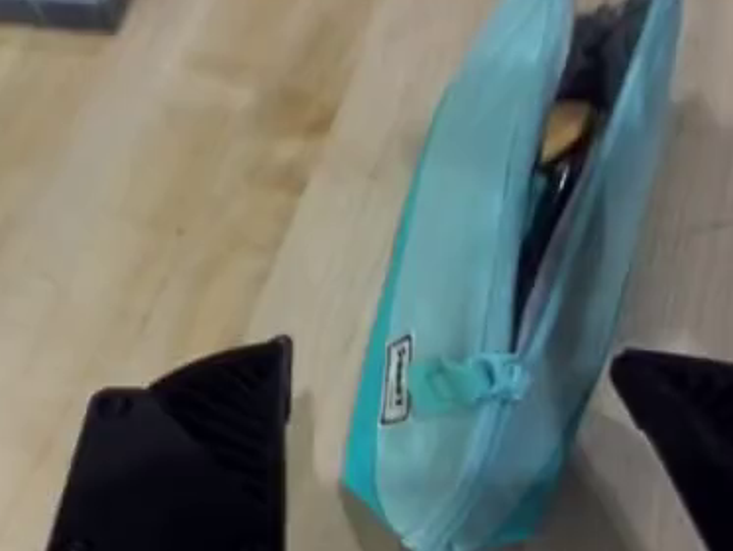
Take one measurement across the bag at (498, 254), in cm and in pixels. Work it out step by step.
Physical span ≈ 9.0 cm
Opposite edges: (399, 227), (623, 288)
Span in pixels = √((623 - 399)² + (288 - 227)²) = 232 px
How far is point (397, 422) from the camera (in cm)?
24.8
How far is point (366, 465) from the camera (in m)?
0.272
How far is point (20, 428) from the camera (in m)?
0.315
